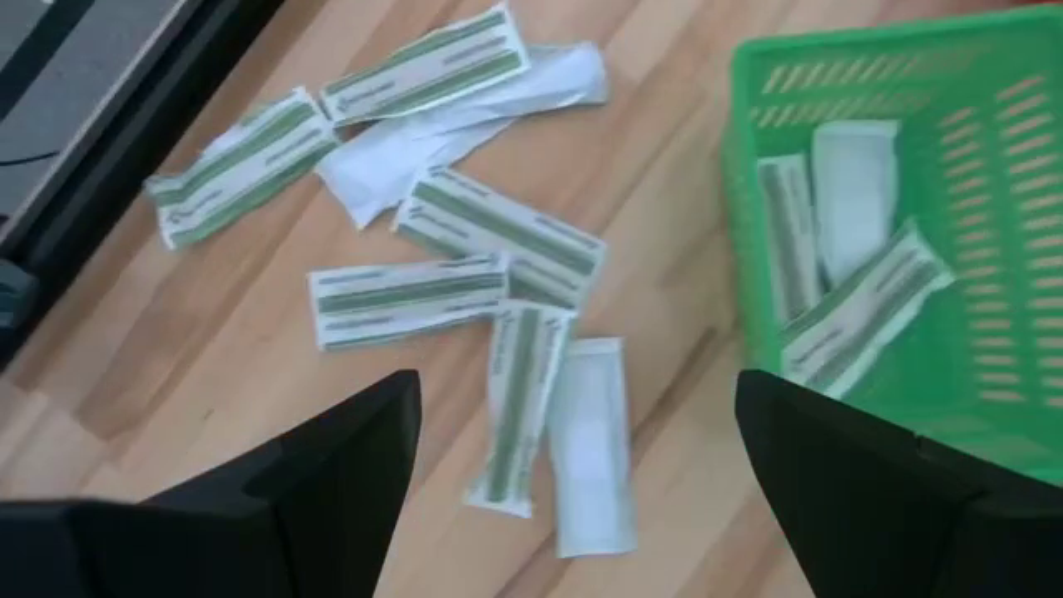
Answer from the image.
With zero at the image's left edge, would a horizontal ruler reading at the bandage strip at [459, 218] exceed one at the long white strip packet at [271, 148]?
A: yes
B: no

A

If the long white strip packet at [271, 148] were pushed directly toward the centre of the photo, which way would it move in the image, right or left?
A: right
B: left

A

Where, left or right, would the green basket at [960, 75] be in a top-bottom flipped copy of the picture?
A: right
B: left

A

